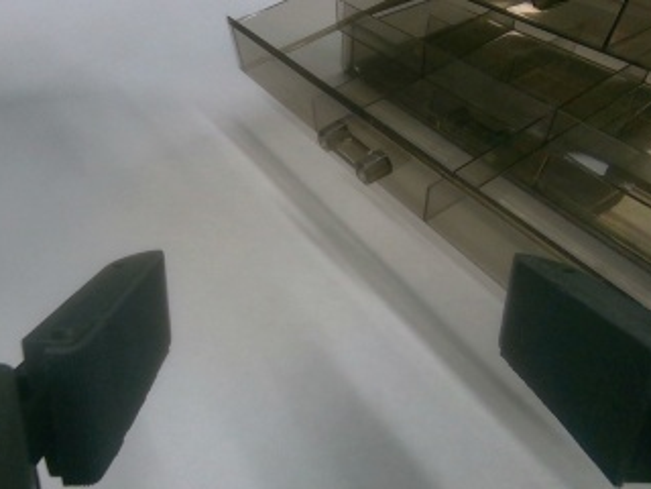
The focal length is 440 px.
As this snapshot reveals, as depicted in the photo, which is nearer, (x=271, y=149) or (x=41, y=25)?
(x=271, y=149)

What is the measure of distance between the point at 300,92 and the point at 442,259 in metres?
0.099

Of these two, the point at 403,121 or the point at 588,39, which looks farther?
the point at 403,121

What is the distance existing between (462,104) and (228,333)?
16.2 centimetres

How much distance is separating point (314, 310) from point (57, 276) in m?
0.118

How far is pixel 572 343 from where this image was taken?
0.241 ft

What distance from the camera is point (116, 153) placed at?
9.82 inches

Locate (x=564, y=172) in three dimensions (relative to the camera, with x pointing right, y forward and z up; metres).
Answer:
(0.114, 0.220, 0.035)

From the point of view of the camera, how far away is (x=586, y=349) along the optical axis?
7.2 centimetres

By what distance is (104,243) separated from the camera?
205mm

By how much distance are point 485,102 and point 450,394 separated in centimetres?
14.1

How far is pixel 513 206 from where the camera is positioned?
21.8 cm

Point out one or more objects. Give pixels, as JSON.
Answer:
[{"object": "little clear handle", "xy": [357, 153]}]

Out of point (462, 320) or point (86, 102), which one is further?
point (86, 102)

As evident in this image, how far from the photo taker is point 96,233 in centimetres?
21.0

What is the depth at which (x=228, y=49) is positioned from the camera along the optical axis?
0.328 meters

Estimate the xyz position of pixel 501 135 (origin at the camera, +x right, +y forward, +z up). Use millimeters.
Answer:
(86, 224, 54)

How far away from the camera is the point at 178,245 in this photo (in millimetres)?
204
